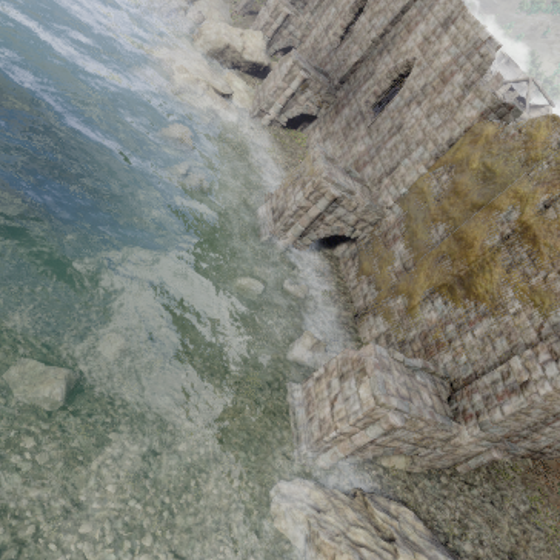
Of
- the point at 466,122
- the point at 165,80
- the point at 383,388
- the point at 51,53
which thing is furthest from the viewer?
the point at 165,80

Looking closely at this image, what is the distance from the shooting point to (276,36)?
3233 centimetres

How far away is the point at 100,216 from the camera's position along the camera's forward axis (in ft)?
53.0

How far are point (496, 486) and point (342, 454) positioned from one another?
5.63 meters

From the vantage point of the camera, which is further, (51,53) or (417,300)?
(51,53)

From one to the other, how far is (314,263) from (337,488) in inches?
376

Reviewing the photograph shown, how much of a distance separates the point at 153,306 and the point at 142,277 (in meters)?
1.19

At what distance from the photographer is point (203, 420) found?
1253 centimetres

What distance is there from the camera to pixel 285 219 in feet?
62.8

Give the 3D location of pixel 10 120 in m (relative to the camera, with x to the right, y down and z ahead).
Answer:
(-8.83, -5.23, 16.87)

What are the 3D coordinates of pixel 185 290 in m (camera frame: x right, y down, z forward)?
(-2.95, 0.32, 15.78)

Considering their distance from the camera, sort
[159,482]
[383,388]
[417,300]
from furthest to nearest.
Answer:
[417,300], [383,388], [159,482]

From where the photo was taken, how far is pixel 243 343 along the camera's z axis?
1527 cm

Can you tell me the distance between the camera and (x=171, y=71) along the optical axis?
24.8m

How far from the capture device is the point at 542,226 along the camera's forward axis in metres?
13.8

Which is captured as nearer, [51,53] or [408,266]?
[408,266]

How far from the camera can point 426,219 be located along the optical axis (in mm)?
17428

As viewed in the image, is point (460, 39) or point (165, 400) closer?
point (165, 400)

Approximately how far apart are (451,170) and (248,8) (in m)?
25.7

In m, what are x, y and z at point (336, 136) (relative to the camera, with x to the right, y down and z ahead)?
(2.88, -7.23, 24.82)

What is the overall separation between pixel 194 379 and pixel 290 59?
18.5 meters

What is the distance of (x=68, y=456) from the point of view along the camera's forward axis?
10230 millimetres

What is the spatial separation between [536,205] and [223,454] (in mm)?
11115
